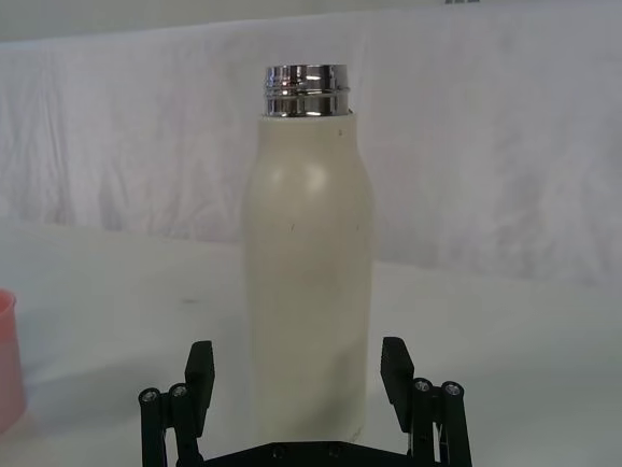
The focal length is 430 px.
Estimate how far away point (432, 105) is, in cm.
51.7
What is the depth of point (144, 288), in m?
0.479
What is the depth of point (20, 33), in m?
1.013
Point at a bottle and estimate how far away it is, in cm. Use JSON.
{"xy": [307, 197], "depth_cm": 19.1}
